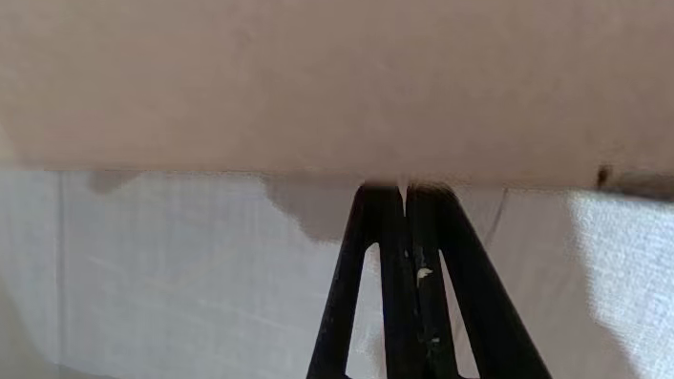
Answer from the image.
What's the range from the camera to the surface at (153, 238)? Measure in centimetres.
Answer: Approx. 28 centimetres
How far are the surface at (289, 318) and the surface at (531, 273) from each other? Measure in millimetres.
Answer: Approx. 107 millimetres
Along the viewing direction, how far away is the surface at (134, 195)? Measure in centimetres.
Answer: Approx. 27 centimetres
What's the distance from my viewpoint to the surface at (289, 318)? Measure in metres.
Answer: Approx. 0.27 metres
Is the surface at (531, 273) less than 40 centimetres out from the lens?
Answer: Yes
